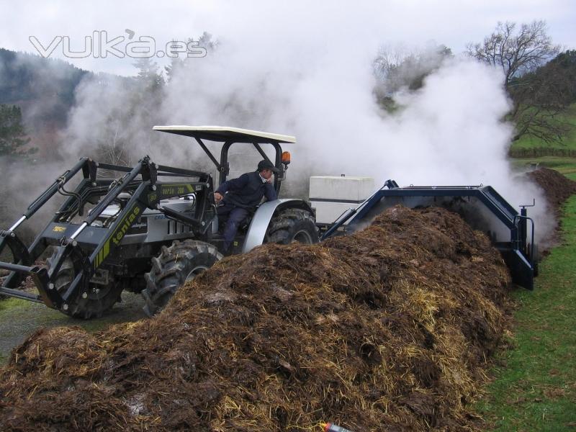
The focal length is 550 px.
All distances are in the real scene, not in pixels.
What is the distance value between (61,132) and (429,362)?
60.1ft

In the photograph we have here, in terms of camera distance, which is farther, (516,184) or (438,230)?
(516,184)

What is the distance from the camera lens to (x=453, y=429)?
3877mm

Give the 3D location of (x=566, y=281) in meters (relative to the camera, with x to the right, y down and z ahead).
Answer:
(4.10, 0.96, 8.13)

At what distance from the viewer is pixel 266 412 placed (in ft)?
10.00

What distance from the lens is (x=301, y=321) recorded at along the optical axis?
152 inches

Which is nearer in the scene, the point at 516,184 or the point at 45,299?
the point at 45,299

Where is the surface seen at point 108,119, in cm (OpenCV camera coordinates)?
(-653, -349, 2005)

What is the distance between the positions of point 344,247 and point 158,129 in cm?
291

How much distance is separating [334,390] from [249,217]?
4200 mm

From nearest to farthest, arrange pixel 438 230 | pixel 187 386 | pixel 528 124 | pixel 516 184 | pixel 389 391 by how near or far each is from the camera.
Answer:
1. pixel 187 386
2. pixel 389 391
3. pixel 438 230
4. pixel 516 184
5. pixel 528 124

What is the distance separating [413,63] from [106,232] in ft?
53.2

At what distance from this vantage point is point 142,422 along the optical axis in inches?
106

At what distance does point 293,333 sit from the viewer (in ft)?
12.0

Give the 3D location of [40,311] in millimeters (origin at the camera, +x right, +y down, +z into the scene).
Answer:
(-3313, 1278, 7387)

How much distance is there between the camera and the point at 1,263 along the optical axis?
514cm

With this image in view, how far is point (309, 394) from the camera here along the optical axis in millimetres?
3322

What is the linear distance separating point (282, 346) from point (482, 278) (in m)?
4.04

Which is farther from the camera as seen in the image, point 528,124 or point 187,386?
point 528,124

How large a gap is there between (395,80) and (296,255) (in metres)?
16.1

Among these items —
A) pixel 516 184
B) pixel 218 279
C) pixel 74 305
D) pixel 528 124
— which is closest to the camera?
pixel 218 279

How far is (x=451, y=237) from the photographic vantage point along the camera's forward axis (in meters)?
7.28

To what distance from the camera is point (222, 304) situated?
373cm
